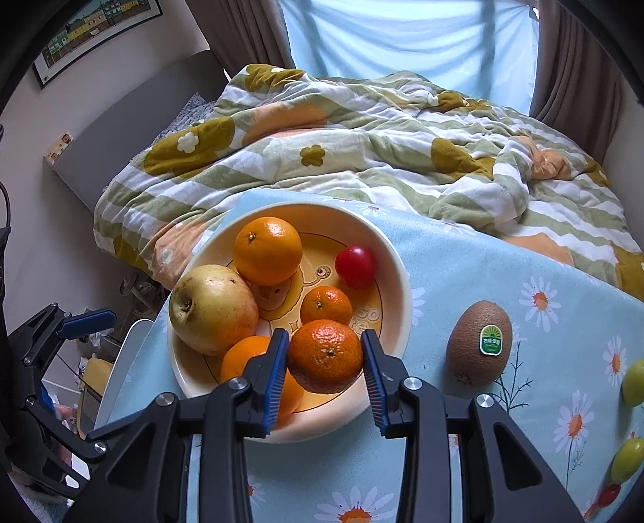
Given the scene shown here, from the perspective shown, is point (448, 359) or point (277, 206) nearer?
point (448, 359)

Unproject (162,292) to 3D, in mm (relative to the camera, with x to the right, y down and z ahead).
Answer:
(-721, 77, 946)

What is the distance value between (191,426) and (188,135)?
0.844 m

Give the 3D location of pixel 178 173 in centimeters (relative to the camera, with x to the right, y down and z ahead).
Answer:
(-46.5, -33.0, 65.4)

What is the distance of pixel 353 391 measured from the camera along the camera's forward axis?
149 millimetres

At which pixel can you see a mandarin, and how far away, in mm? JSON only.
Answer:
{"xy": [325, 356], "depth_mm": 101}

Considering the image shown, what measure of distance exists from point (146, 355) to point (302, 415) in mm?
182

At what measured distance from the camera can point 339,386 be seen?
102 millimetres

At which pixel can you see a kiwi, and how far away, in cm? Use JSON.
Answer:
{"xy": [479, 342], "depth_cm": 13.2}

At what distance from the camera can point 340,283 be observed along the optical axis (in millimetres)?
205

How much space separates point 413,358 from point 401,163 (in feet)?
1.678

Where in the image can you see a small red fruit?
[608,495]

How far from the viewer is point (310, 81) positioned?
2.131ft

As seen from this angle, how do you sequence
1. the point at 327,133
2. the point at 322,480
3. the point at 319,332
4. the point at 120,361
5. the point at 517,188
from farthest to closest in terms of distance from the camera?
the point at 327,133
the point at 517,188
the point at 120,361
the point at 322,480
the point at 319,332

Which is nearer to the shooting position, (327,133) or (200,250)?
(200,250)

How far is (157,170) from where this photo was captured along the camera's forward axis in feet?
2.048

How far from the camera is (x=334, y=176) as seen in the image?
55.6 cm

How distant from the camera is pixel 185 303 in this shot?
0.516 ft

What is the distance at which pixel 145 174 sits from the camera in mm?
612

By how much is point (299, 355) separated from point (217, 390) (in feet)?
0.136
